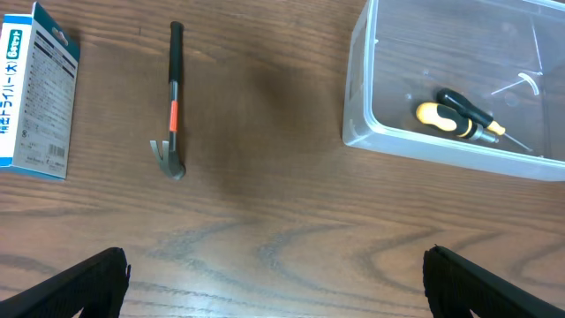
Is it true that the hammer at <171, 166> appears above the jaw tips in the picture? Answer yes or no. Yes
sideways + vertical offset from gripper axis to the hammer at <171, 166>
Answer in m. 0.117 m left, 0.064 m down
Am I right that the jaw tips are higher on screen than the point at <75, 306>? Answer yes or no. Yes
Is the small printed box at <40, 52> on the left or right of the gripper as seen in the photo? Left
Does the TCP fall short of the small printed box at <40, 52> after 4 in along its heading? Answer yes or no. Yes
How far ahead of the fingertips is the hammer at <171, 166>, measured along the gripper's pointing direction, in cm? 19.2 cm
